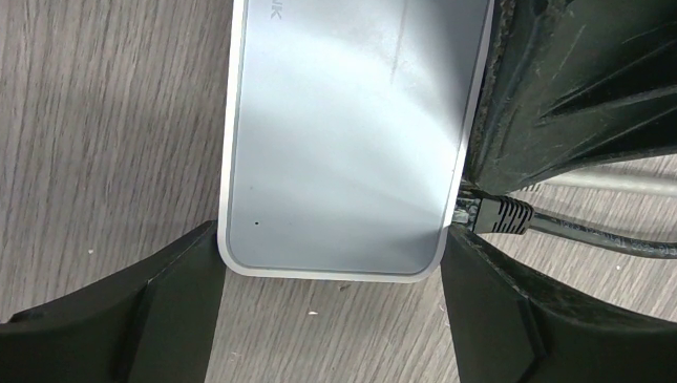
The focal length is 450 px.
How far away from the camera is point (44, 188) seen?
13.9cm

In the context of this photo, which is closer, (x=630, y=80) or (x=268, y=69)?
(x=630, y=80)

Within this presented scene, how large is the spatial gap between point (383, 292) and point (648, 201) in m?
0.110

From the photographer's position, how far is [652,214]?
17.8cm

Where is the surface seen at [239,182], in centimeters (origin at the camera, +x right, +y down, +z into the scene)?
(-2.7, -0.3, 12.4)

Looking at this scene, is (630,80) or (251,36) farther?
(251,36)

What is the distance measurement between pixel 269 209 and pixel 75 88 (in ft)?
0.222

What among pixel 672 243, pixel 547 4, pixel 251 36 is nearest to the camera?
pixel 547 4

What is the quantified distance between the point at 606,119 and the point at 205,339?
0.117m

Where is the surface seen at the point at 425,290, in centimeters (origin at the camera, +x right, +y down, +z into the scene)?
(3.3, 3.7, 17.3)

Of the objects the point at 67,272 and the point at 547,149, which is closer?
the point at 547,149

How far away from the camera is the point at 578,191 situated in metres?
0.169

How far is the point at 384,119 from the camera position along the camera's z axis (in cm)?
12.4

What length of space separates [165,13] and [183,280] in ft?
0.250

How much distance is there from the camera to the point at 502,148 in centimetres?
12.0

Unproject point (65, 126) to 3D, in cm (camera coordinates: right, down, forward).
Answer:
(-8.2, -1.9, 13.4)

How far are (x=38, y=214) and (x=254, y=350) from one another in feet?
0.284

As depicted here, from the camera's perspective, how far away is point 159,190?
14.5 centimetres

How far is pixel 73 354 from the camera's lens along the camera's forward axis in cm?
6.5

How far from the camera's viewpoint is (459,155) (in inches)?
5.16

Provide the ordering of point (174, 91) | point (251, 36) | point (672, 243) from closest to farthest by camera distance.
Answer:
point (251, 36) → point (174, 91) → point (672, 243)

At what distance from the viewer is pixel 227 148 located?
4.77 inches

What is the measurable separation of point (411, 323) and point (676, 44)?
0.128 meters
